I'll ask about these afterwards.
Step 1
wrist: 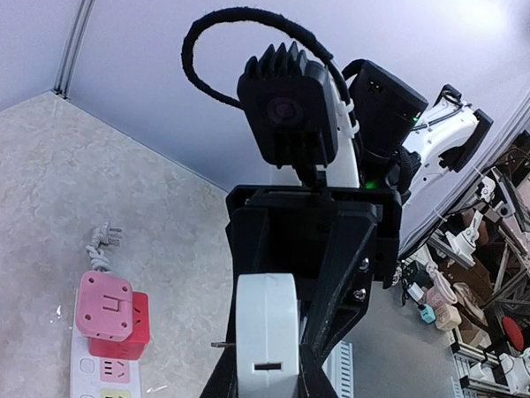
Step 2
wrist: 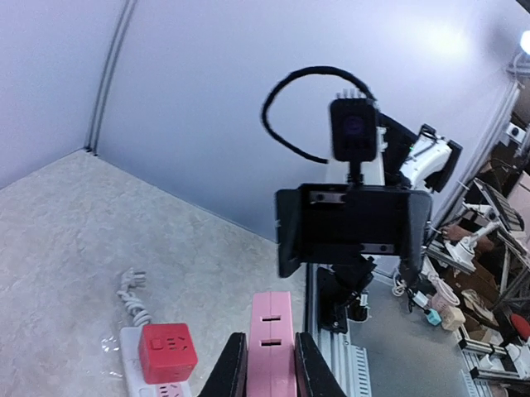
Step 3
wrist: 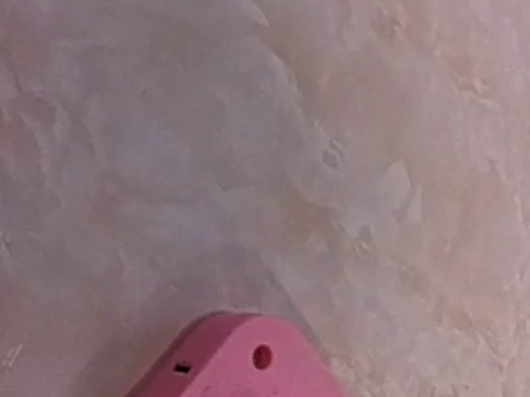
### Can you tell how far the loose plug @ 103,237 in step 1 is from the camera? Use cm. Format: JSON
{"answer_cm": 41.6}

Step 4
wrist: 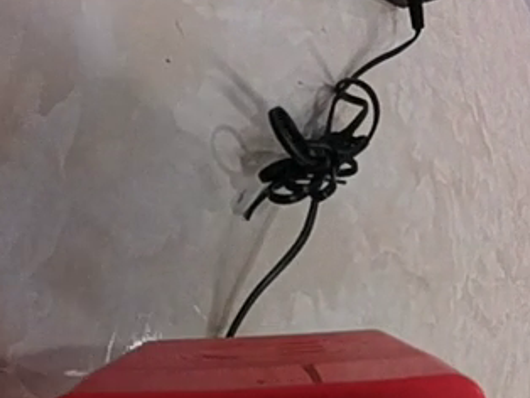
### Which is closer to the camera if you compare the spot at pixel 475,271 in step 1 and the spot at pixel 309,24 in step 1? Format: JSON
{"answer": "spot at pixel 309,24 in step 1"}

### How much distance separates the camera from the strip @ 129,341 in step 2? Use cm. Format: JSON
{"answer_cm": 33.5}

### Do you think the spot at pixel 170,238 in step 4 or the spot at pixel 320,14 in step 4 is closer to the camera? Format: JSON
{"answer": "spot at pixel 170,238 in step 4"}

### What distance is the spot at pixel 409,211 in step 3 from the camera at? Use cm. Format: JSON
{"answer_cm": 21.2}

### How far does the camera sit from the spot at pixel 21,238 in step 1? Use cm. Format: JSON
{"answer_cm": 34.4}

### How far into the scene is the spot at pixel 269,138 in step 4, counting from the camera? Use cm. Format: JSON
{"answer_cm": 21.3}

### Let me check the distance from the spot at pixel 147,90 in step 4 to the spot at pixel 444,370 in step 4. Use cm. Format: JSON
{"answer_cm": 12.9}

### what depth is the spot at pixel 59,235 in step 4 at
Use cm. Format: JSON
{"answer_cm": 14.7}

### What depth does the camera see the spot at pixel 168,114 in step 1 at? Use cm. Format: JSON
{"answer_cm": 70.0}

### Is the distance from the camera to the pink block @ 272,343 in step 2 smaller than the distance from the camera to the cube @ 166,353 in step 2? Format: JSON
{"answer": true}

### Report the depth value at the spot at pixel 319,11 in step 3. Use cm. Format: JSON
{"answer_cm": 19.3}

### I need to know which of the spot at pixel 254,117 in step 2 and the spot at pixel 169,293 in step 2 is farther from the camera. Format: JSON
{"answer": "spot at pixel 254,117 in step 2"}

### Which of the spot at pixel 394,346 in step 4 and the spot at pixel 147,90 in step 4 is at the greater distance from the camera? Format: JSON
{"answer": "spot at pixel 147,90 in step 4"}

